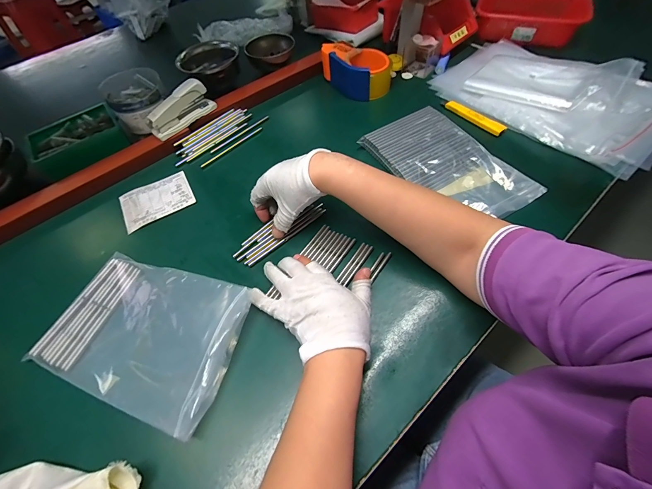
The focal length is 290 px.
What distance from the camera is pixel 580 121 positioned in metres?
0.46

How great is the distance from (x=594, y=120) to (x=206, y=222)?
611 millimetres

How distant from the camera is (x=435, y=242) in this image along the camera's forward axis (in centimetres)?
32.9

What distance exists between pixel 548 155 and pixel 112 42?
42.46 inches

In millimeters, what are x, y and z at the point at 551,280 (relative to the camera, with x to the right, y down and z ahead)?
(181, 29, 236)

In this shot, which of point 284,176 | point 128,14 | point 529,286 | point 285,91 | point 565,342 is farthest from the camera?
point 128,14

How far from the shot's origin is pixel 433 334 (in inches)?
12.84

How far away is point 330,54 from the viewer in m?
0.57

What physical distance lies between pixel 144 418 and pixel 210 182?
33.8 centimetres

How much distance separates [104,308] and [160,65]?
0.78 meters

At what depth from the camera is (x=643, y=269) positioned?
20.6 centimetres

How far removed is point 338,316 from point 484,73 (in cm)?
54.7

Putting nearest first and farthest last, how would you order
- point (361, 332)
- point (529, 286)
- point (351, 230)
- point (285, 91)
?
point (529, 286) < point (361, 332) < point (351, 230) < point (285, 91)

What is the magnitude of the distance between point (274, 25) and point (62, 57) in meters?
0.58

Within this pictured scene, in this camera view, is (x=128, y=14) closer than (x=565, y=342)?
No

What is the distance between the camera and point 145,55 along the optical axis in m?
0.82

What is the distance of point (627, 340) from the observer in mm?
191

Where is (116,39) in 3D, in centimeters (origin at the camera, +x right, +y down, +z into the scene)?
(-57.9, -56.7, 81.2)

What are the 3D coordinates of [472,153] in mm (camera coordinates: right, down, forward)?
(222, -138, 446)

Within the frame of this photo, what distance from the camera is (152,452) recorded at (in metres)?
0.28

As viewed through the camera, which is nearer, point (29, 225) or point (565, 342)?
point (565, 342)

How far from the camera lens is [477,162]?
0.44 meters

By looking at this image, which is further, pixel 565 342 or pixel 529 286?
pixel 529 286
